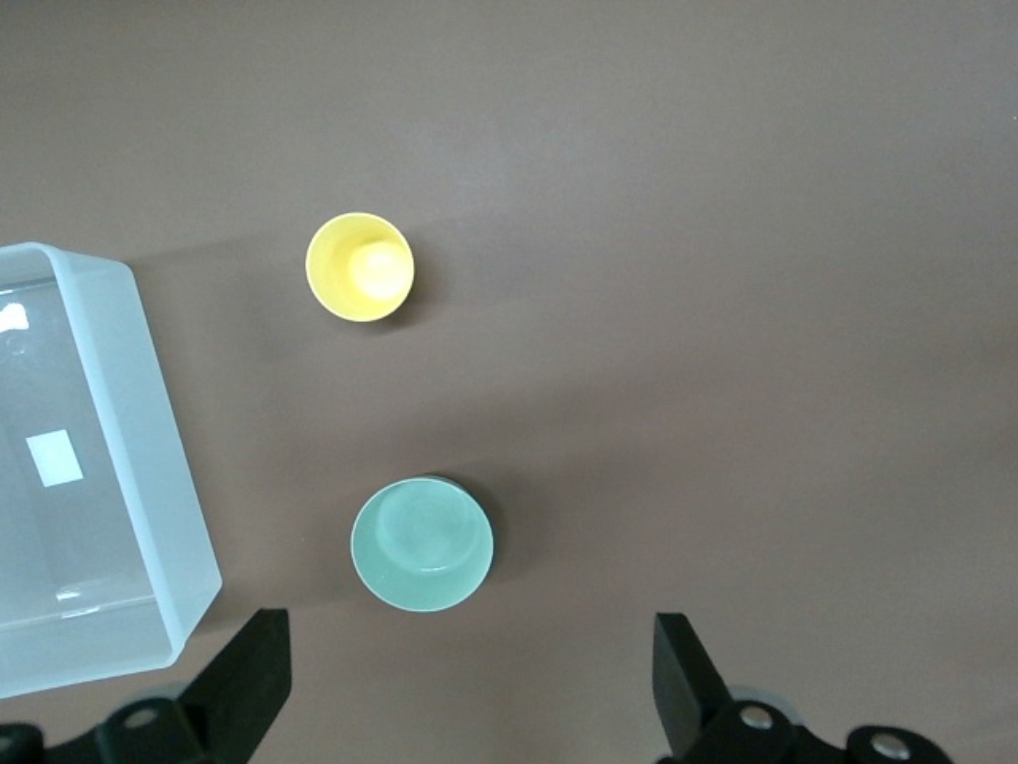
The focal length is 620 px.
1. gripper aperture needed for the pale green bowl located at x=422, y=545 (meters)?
0.120m
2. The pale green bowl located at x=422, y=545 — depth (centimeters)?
55.6cm
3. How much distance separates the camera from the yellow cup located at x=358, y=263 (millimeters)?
506mm
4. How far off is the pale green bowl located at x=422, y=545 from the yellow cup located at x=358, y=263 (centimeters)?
25.3cm
